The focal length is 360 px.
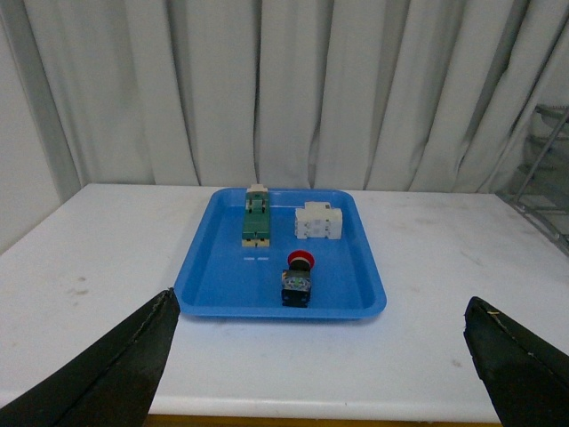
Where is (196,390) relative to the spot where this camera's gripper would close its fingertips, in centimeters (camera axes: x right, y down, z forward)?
(-9.8, 15.3, 25.6)

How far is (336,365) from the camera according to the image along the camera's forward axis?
0.387m

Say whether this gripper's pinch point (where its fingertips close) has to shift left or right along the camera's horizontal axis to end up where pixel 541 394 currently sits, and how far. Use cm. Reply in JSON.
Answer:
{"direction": "right", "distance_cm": 4.5}

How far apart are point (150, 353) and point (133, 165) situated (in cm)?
71.6

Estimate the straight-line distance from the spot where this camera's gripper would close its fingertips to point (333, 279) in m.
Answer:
0.412

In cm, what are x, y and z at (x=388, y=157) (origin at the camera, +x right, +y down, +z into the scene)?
(20.7, -12.2, 70.0)

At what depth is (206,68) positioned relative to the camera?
60.7cm

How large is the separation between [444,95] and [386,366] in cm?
47.0

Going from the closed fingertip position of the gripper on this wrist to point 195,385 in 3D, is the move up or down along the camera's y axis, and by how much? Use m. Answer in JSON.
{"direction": "down", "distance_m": 0.150}

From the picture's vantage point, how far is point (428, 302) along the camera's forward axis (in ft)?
1.553

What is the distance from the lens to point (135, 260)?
538 mm

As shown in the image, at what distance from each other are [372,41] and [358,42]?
0.86 inches

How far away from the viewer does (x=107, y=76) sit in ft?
2.053

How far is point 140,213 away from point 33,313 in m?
0.252

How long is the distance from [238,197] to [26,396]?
0.622 metres

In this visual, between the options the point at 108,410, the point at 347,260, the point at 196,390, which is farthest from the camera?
the point at 347,260

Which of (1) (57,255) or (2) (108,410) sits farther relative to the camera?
(1) (57,255)

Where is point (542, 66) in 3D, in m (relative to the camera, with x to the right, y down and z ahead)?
(0.443, -0.261, 0.602)

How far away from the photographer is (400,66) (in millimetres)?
590

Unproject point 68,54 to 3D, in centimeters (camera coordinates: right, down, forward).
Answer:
(-37.0, -28.2, 60.4)

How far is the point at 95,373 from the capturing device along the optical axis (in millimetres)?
67

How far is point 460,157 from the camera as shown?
0.700 meters

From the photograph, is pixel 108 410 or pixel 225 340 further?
pixel 225 340

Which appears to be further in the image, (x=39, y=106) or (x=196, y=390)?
(x=39, y=106)

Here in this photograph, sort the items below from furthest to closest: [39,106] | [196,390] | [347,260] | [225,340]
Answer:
[39,106] → [347,260] → [225,340] → [196,390]

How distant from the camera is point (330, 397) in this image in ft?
1.162

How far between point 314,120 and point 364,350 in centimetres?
41.9
